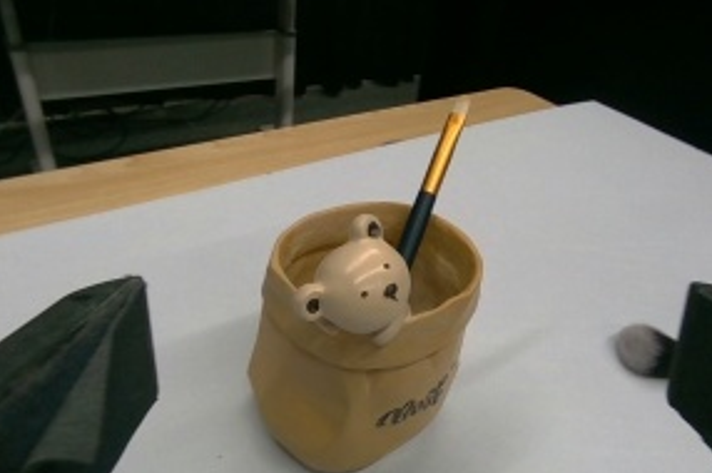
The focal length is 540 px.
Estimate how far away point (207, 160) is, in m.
0.425
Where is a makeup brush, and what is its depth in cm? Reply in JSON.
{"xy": [643, 347], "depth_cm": 26.6}
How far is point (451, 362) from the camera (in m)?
0.202
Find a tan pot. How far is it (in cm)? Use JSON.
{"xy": [349, 392], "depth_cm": 17.8}
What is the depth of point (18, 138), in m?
1.731
